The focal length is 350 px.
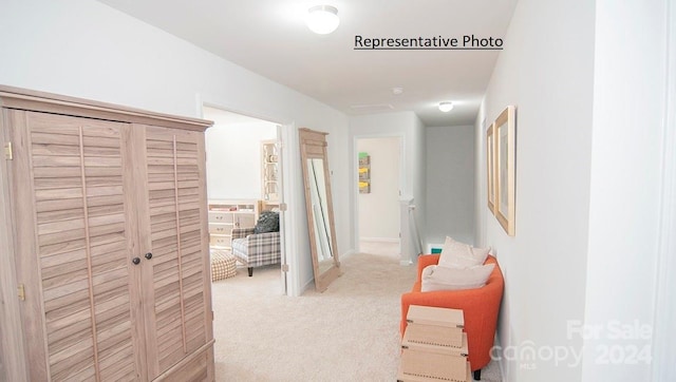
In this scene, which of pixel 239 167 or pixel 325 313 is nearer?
pixel 325 313

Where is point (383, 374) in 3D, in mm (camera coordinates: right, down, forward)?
(343, 1368, 2629)

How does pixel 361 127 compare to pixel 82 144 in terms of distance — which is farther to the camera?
pixel 361 127

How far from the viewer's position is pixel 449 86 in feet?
13.5

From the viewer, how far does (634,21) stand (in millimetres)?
859

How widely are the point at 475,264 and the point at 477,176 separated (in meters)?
3.54

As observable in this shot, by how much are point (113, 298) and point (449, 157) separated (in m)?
7.71

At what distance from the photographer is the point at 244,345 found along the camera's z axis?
10.2 feet

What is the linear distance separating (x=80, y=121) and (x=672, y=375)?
2274 mm

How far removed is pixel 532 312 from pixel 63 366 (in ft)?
6.90

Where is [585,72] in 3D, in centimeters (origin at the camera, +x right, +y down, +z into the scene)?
(67, -32, 95)

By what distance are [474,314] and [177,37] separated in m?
2.84

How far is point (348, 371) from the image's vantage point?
8.75ft

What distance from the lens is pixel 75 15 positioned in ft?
6.21

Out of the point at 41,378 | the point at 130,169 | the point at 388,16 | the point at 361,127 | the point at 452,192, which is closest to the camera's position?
the point at 41,378

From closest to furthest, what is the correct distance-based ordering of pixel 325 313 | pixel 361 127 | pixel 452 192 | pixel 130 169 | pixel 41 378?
pixel 41 378, pixel 130 169, pixel 325 313, pixel 361 127, pixel 452 192

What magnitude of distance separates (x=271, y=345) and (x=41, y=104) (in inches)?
97.2

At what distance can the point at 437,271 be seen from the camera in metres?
2.60

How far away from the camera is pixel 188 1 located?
6.58ft

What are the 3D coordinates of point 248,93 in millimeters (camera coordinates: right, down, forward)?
(-869, -951, 3428)

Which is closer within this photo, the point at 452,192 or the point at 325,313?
the point at 325,313

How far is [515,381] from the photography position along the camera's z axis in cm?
198

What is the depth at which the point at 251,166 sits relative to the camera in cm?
711
